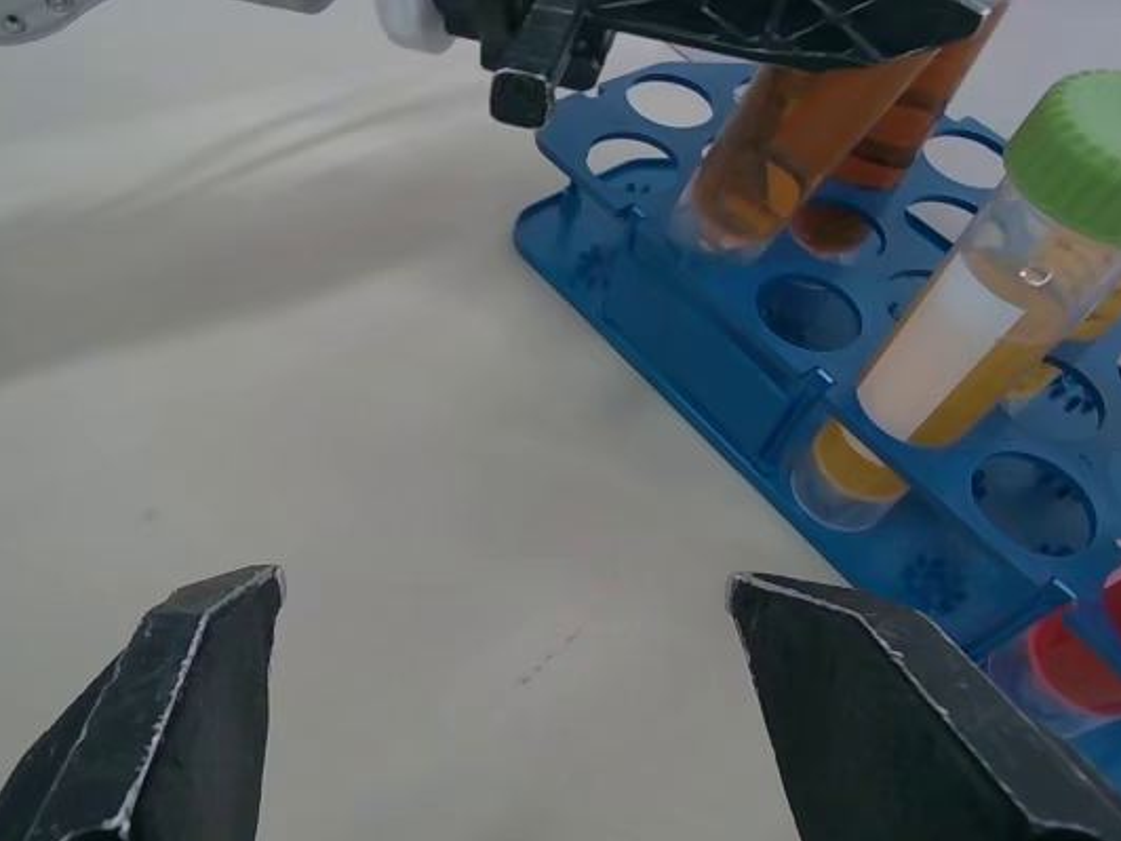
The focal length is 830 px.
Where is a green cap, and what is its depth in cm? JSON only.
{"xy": [1067, 157], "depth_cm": 13.8}
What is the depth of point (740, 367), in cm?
23.4
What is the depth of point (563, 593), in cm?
23.1
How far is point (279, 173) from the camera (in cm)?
31.0
